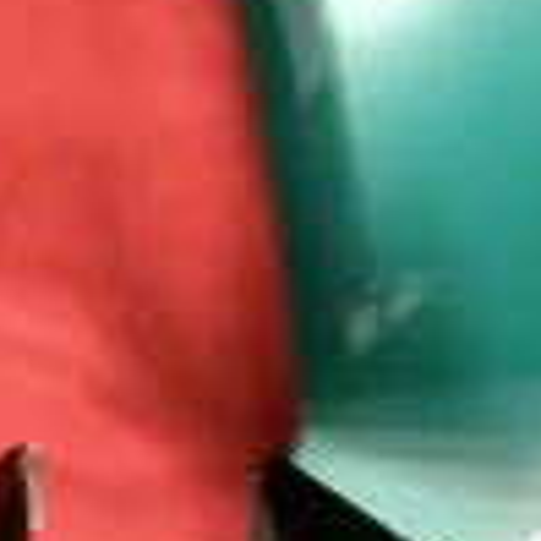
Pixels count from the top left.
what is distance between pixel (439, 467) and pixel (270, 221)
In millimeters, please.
39
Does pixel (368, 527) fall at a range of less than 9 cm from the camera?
nope
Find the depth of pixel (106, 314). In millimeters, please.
158
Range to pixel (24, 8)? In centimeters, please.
14.1
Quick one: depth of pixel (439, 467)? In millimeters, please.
160
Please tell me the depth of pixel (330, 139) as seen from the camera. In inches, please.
5.5
